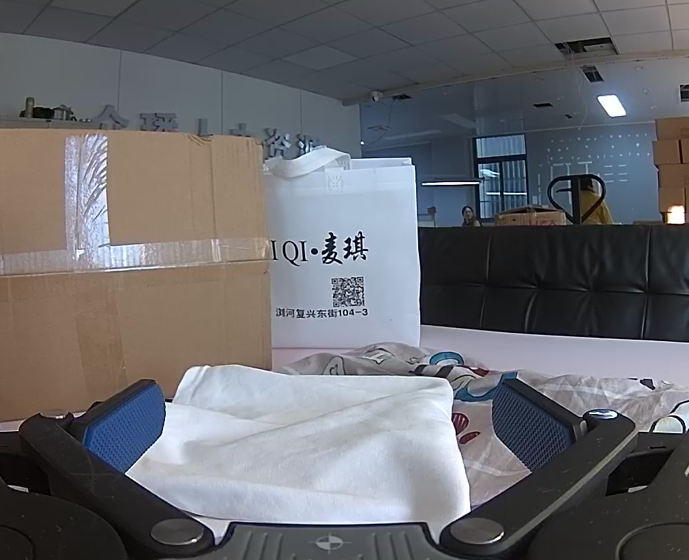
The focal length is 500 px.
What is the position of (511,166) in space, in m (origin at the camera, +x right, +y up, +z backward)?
(1.983, 1.325, -5.707)

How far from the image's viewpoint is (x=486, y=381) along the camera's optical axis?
0.415 m

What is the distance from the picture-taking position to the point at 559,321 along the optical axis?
1.463 metres

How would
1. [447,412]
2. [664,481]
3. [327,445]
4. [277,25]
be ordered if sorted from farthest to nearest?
[277,25] > [447,412] > [327,445] > [664,481]

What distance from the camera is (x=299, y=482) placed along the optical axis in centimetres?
26.0

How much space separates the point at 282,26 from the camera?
12.449 ft

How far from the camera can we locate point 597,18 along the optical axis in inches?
133.13

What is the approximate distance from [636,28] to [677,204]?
1643 millimetres

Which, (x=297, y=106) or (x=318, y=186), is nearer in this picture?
(x=318, y=186)

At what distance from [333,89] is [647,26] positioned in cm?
348.6

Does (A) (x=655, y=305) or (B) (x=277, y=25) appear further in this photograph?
(B) (x=277, y=25)

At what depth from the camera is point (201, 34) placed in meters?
3.793

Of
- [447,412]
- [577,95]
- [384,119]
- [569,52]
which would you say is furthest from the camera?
[384,119]

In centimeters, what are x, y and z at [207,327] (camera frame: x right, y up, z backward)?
(-14.6, -5.1, -52.7)

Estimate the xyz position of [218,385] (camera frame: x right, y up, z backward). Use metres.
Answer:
(-0.104, -0.088, -0.408)

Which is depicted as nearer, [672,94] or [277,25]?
[277,25]

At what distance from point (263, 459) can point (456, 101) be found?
586.6 centimetres

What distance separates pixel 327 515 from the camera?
221 millimetres

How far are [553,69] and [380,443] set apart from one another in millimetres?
5376

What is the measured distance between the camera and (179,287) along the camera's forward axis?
0.504m

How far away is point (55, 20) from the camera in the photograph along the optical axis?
304.2cm

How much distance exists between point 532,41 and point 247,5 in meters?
2.544

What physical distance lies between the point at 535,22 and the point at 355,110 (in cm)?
297.1
